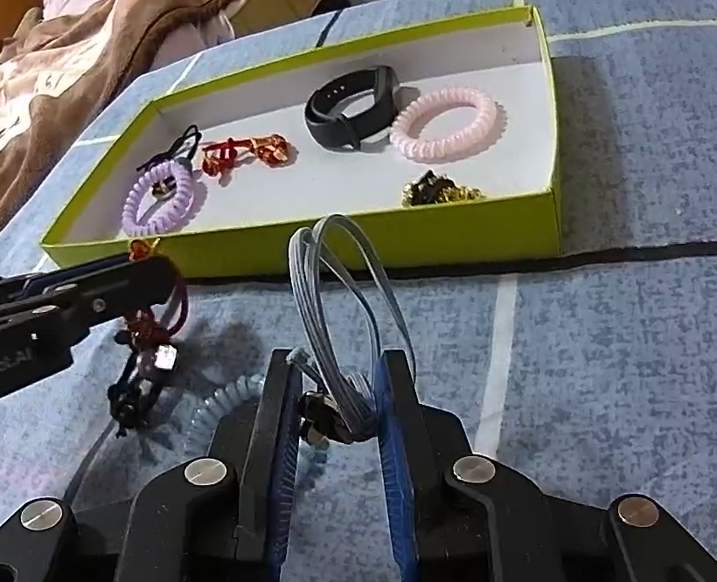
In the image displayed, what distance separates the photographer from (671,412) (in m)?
0.14

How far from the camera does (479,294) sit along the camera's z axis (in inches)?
7.46

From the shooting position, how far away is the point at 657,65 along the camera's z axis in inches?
8.92

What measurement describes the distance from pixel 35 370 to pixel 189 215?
176 mm

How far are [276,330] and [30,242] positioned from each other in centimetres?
26.7

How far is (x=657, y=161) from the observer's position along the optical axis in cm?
19.3

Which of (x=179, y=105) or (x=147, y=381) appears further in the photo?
(x=179, y=105)

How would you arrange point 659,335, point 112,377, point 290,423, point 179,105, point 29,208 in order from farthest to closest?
point 29,208 → point 179,105 → point 112,377 → point 659,335 → point 290,423

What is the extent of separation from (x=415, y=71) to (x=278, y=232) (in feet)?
0.49

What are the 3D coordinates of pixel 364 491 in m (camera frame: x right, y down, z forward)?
(0.002, 0.062, 0.159)

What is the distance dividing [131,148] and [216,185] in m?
0.09

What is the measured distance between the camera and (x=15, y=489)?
0.674ft

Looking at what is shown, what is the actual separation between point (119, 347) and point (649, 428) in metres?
0.23

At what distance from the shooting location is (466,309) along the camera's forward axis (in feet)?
0.61

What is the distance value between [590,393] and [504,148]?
0.408ft

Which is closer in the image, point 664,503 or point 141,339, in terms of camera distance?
point 664,503

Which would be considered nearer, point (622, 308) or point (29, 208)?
point (622, 308)

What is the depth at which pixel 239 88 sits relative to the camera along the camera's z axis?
333 mm

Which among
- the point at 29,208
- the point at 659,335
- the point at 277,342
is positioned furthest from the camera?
the point at 29,208

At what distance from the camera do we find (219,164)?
30.1 centimetres

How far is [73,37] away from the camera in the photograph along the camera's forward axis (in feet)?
4.22

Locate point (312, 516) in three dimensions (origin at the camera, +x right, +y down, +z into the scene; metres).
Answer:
(-0.014, 0.072, 0.159)

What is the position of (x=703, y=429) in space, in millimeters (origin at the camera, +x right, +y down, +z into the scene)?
(99, 42, 128)
